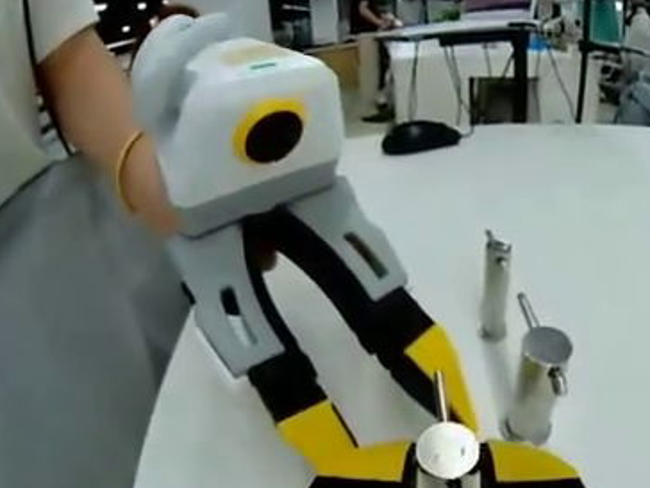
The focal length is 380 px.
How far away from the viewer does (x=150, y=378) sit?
0.268 m

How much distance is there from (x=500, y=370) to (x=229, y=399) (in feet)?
0.523

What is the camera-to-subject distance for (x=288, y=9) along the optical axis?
475.4 cm

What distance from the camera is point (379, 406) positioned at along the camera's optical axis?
0.183 metres

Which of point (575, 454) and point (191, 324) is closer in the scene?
point (575, 454)

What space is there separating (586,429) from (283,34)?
5.641 m

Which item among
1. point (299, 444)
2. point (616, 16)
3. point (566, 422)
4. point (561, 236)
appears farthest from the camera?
point (616, 16)

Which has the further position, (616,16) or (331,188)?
(616,16)

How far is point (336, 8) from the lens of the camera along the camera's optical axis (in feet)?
15.949

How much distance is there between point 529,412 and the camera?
0.127m

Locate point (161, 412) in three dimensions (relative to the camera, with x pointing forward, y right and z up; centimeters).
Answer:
(21.2, -11.3, -10.1)

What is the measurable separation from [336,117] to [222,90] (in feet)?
0.157

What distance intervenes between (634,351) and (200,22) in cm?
27.9

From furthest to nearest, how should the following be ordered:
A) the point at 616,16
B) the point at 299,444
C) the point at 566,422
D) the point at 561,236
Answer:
the point at 616,16, the point at 561,236, the point at 566,422, the point at 299,444

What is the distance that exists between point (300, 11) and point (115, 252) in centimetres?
571.3

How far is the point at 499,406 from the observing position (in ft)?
0.534

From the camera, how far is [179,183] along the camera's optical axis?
0.131 metres

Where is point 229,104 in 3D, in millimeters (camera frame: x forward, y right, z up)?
(116, -33, 45)

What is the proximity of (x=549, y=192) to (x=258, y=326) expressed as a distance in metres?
0.331

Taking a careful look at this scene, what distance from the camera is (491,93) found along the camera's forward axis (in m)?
2.148

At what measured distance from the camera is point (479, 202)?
0.339 meters

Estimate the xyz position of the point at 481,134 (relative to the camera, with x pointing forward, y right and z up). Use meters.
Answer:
(0.517, 0.225, 0.169)
